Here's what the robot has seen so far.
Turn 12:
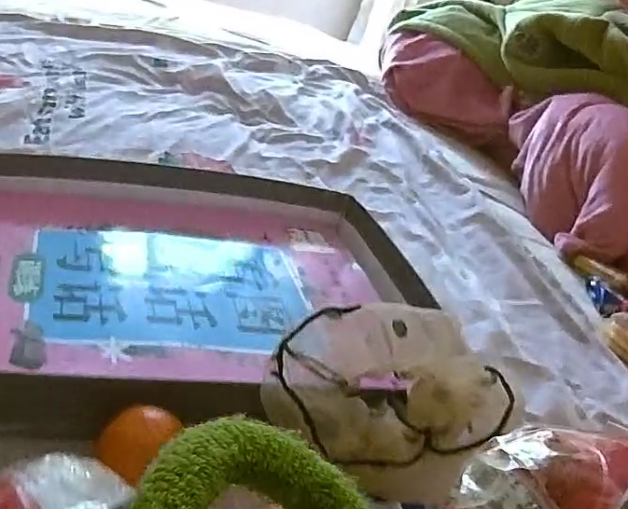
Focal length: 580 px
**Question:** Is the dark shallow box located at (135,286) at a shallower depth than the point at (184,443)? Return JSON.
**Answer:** {"estimate": false}

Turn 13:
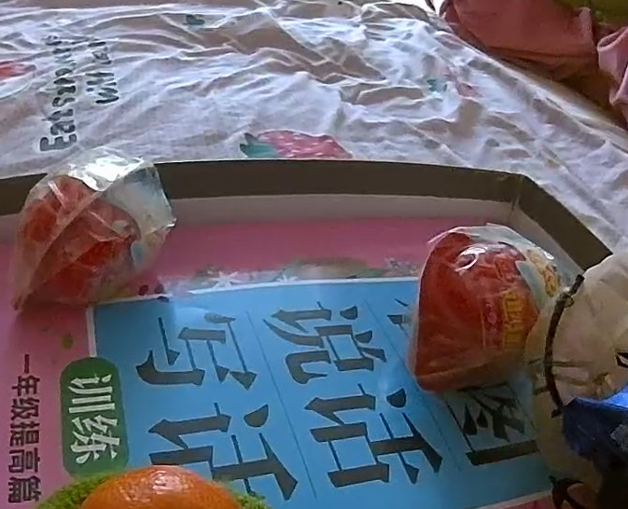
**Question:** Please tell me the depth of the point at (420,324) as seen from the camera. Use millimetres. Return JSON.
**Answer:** {"estimate_mm": 190}

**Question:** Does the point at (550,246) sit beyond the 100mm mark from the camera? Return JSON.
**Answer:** {"estimate": true}

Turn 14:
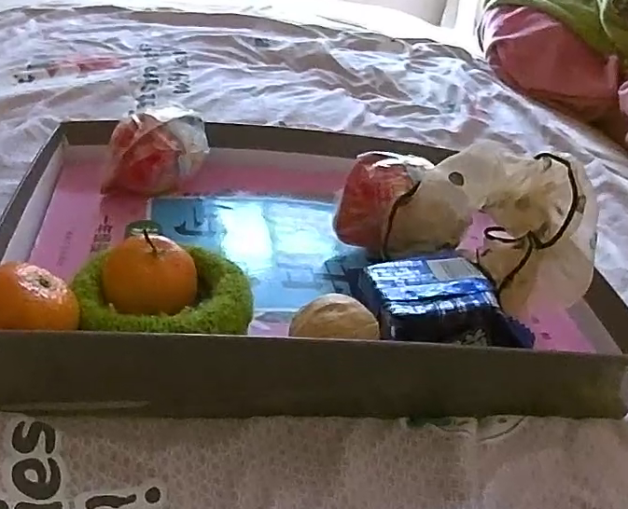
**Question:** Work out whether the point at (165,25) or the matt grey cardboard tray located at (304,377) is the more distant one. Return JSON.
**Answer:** {"estimate": "point at (165,25)"}

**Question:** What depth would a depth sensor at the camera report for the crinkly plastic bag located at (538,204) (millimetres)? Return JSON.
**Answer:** {"estimate_mm": 260}

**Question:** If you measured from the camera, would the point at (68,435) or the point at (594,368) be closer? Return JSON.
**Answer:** {"estimate": "point at (68,435)"}

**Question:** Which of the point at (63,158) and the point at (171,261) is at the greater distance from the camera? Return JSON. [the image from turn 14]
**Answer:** {"estimate": "point at (63,158)"}

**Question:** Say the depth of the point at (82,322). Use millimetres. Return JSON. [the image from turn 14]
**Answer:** {"estimate_mm": 200}

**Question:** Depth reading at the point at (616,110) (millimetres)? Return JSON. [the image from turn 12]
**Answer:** {"estimate_mm": 744}

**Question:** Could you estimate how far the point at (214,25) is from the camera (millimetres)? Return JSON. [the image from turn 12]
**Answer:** {"estimate_mm": 1275}

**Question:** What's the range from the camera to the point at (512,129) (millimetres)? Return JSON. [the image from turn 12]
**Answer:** {"estimate_mm": 928}

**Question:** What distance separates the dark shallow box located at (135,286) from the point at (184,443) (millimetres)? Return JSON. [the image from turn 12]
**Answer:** {"estimate_mm": 224}

